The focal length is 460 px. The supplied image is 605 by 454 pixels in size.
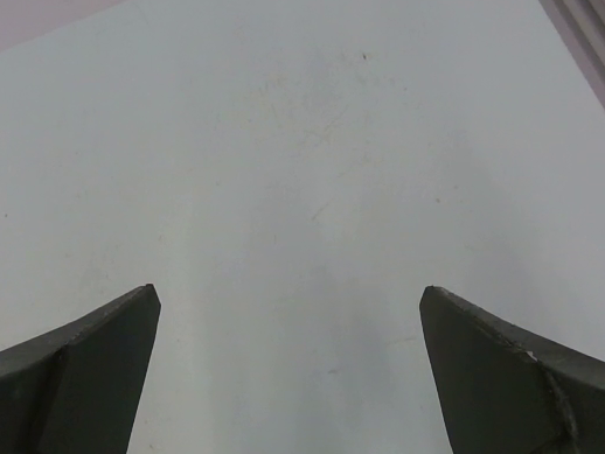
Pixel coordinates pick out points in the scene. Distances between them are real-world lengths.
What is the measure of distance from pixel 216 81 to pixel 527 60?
312 mm

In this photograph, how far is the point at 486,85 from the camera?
421 millimetres

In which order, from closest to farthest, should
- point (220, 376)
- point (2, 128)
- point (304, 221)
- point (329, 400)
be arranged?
1. point (329, 400)
2. point (220, 376)
3. point (304, 221)
4. point (2, 128)

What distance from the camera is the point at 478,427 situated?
0.342 ft

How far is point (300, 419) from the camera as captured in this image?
1.133 ft

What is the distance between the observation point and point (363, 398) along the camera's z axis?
340mm

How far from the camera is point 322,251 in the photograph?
0.396 meters

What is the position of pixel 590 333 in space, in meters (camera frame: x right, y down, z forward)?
(0.203, 0.075, 0.321)

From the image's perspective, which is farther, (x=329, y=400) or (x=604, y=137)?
(x=604, y=137)

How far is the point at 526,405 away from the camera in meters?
0.083

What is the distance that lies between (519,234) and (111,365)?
0.333 metres

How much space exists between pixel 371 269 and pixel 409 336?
0.063 meters

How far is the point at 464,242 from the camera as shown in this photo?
1.210 ft

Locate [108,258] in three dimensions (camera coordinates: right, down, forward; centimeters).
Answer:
(-19.5, 3.2, 45.1)

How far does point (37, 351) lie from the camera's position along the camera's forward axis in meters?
0.089

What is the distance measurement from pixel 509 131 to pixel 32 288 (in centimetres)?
48.4

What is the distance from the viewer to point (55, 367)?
8.4cm

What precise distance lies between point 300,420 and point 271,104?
0.306 meters

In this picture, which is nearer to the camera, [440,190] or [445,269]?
[445,269]

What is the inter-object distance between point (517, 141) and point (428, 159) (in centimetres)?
7.5

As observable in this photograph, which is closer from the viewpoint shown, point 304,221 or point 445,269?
point 445,269

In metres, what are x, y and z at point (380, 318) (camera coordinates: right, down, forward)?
(0.062, 0.072, 0.362)

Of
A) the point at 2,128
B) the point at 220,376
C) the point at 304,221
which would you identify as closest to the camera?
the point at 220,376
